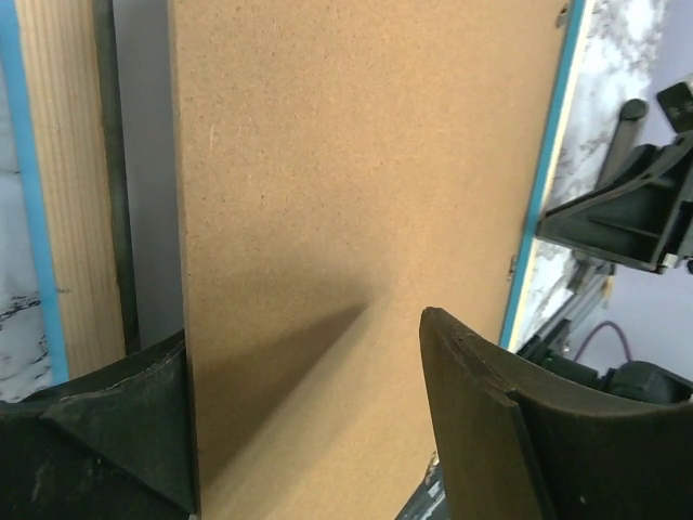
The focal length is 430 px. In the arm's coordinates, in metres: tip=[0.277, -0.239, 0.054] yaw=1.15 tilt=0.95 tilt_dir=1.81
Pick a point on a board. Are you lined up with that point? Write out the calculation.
Board: at (360, 140)
Going straight down, the gripper lands at: (331, 318)
Gap right in the image ~ 0.009 m
Gap up in the image ~ 0.060 m
Image right, in the arm's axes = (cos(yaw), sin(yaw)) = (cos(1.15), sin(1.15)) = (0.408, 0.913)
Image up, in the arm's axes = (-sin(yaw), cos(yaw)) = (-0.913, 0.408)
Move = gap right * image right + gap up * image up = 0.009 * (0.408, 0.913) + 0.060 * (-0.913, 0.408) = (-0.051, 0.033) m
Target = tip + move = (0.277, -0.239) + (-0.051, 0.033) = (0.226, -0.206) m
Length of the move = sqrt((-0.051)**2 + 0.033**2) = 0.061 m
Lined up (within 0.02 m)? 0.061 >= 0.02, so no
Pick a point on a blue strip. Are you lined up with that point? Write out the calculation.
Blue strip: at (35, 205)
Going straight down, the gripper lands at: (331, 318)
Gap right in the image ~ -0.070 m
Gap up in the image ~ 0.046 m
Image right, in the arm's axes = (cos(yaw), sin(yaw)) = (cos(1.15), sin(1.15)) = (0.408, 0.913)
Image up, in the arm's axes = (-sin(yaw), cos(yaw)) = (-0.913, 0.408)
Move = gap right * image right + gap up * image up = -0.070 * (0.408, 0.913) + 0.046 * (-0.913, 0.408) = (-0.071, -0.045) m
Target = tip + move = (0.277, -0.239) + (-0.071, -0.045) = (0.206, -0.284) m
Length of the move = sqrt((-0.071)**2 + (-0.045)**2) = 0.084 m
Lined up (within 0.02 m)? 0.084 >= 0.02, so no
